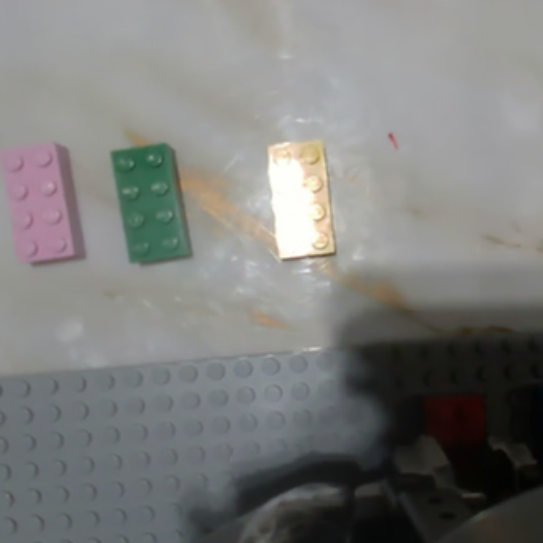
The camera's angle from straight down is 4 degrees.
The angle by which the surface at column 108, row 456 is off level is 1 degree.
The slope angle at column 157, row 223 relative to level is 3 degrees.
